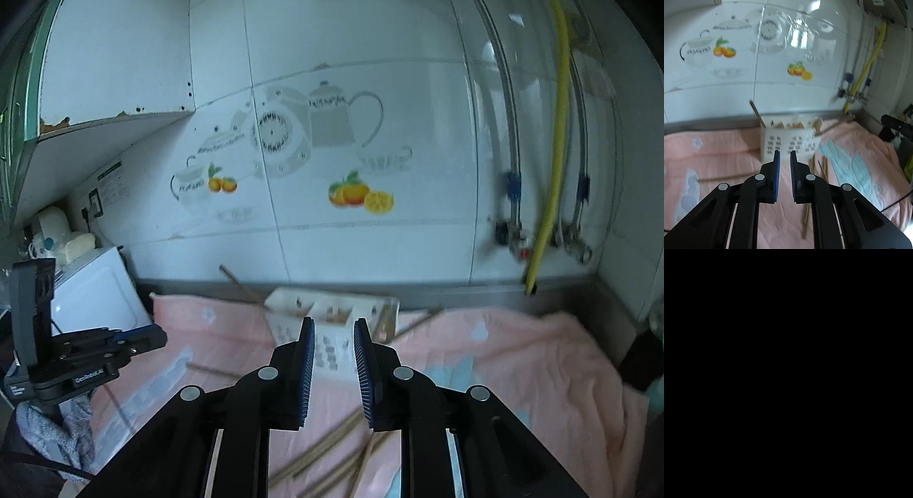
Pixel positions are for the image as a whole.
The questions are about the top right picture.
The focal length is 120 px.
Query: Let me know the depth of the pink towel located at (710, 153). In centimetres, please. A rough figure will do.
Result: ~33 centimetres.
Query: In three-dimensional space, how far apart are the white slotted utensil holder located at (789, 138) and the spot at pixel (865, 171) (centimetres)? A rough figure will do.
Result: ~35 centimetres.
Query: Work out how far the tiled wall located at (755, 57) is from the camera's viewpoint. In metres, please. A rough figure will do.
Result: ~0.28 metres.
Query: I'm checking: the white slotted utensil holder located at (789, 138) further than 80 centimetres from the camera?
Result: No.
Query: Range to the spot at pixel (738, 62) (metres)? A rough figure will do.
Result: ~0.27 metres.
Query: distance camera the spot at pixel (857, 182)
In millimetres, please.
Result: ~339 millimetres.
